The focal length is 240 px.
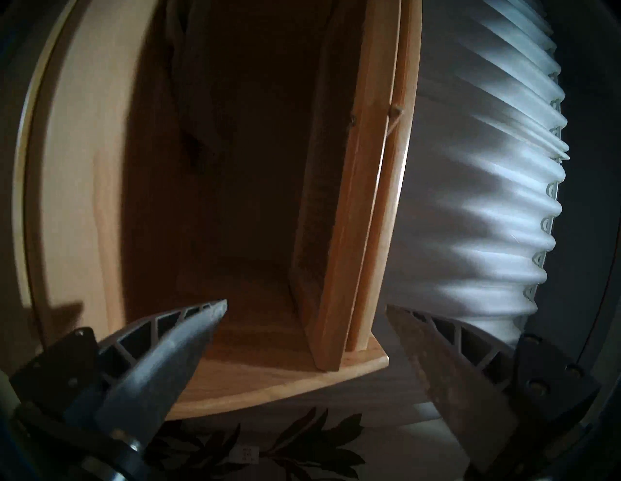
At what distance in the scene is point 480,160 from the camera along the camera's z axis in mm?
1120

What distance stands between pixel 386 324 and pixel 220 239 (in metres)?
1.040

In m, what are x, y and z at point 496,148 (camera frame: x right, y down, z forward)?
(1.028, -0.492, 1.122)

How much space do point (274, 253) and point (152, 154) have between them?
307 mm

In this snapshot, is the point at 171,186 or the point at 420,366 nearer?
the point at 420,366

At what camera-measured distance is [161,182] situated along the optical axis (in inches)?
8.14

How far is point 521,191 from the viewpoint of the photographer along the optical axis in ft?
3.946

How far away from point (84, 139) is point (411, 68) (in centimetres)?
22.8

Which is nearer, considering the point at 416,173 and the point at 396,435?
the point at 416,173

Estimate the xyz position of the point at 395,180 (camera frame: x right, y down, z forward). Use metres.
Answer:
(0.069, -0.046, 0.182)

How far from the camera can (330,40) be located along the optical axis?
26.7 cm

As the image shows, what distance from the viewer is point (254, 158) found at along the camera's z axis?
1.394ft

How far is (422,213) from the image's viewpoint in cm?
112.9

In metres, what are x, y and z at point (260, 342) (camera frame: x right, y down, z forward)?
(-0.041, 0.092, 0.204)

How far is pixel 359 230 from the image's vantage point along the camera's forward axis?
0.157 m

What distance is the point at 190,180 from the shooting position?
0.283 m

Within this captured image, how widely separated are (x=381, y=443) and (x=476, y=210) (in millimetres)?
1485

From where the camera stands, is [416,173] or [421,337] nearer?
[421,337]

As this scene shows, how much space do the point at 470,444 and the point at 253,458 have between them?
1.292 metres

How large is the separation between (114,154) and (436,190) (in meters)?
1.257

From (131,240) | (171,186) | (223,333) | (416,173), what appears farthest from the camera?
(416,173)

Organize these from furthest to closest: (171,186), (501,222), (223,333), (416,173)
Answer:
(501,222) → (416,173) → (171,186) → (223,333)

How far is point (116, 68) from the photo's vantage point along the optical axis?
0.109m
